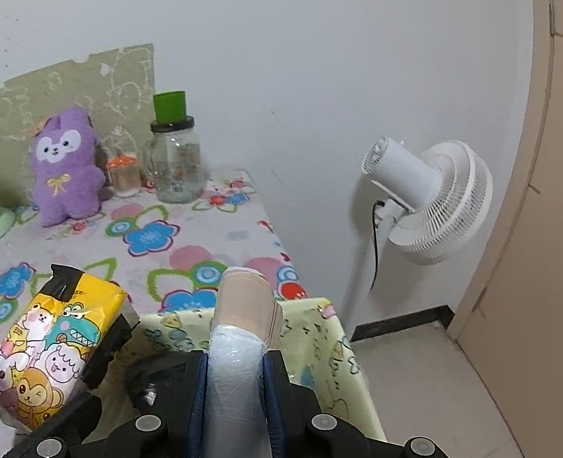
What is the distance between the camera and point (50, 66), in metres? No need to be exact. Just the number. 0.45
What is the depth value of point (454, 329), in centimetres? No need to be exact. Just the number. 120
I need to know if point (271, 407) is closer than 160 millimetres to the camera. Yes.
